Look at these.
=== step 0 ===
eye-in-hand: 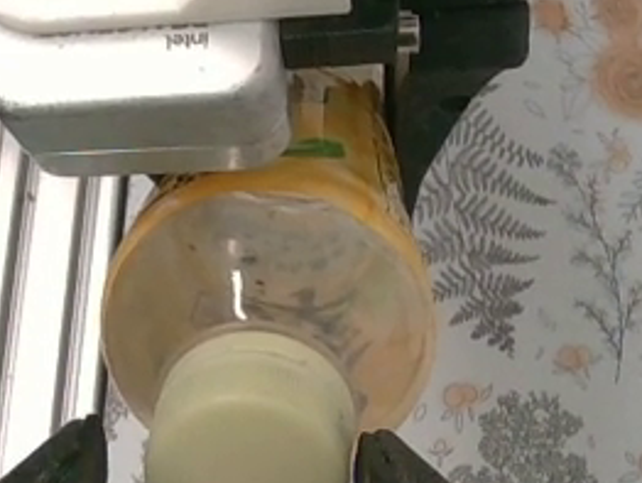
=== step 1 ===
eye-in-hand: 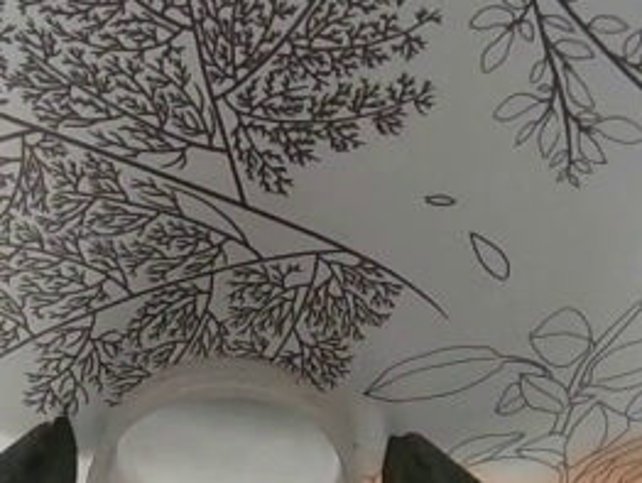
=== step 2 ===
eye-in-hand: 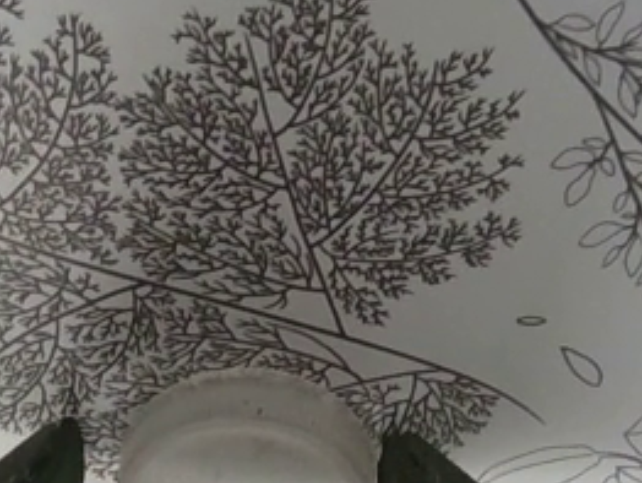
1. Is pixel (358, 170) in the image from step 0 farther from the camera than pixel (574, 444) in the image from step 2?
Yes.
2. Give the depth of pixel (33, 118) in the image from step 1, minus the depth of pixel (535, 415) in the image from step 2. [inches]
-0.8 in.
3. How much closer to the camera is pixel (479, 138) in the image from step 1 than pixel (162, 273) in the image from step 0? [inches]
1.3 in.
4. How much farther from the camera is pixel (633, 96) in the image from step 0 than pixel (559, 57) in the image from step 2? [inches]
15.7 in.
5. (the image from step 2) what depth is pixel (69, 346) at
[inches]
5.5 in.
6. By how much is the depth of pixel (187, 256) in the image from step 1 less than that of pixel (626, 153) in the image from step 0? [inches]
14.7 in.
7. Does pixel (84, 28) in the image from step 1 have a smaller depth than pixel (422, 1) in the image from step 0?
Yes.
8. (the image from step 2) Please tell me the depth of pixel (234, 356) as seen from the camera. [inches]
5.5 in.
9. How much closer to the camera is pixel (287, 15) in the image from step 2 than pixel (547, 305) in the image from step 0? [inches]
14.1 in.
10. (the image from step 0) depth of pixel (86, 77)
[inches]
5.1 in.
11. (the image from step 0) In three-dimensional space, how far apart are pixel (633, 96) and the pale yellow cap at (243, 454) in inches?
17.1 in.
